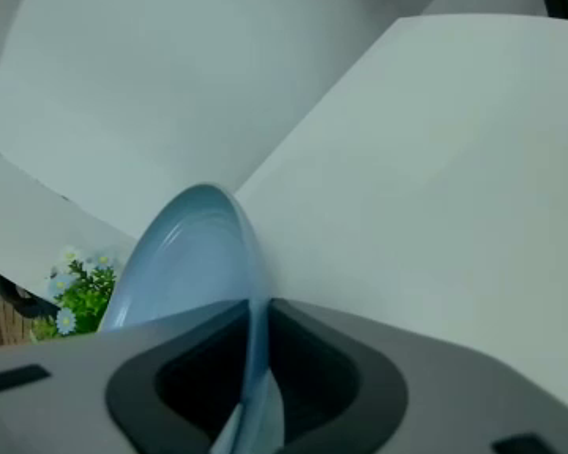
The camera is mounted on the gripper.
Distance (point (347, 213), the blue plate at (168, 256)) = 7.0 inches.
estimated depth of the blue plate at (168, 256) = 8.9 inches.
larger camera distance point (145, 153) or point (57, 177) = Point (145, 153).
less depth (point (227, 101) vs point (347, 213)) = Point (347, 213).
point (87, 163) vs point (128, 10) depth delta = 5.1 inches.
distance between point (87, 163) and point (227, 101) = 12.7 inches.
